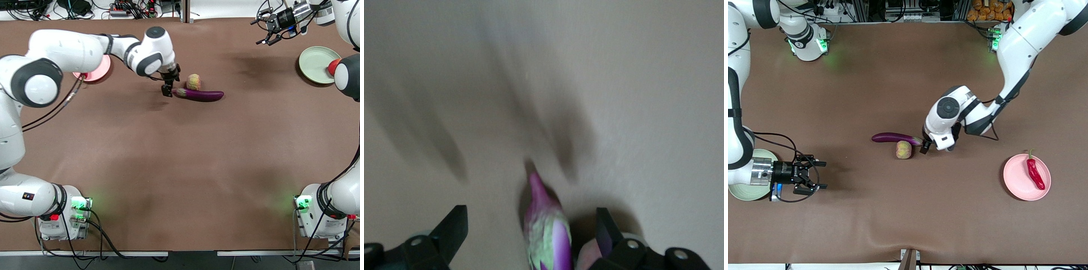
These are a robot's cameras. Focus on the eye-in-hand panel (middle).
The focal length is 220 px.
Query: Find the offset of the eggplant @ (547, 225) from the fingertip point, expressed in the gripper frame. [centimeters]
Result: Roughly 1.1 centimetres right, 0.5 centimetres down and 0.1 centimetres forward.
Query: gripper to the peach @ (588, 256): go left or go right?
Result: Looks like right.
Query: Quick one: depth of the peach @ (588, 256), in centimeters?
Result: Approximately 17.1 centimetres.
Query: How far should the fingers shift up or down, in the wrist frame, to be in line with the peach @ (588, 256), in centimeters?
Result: The peach @ (588, 256) is 3.2 centimetres down.
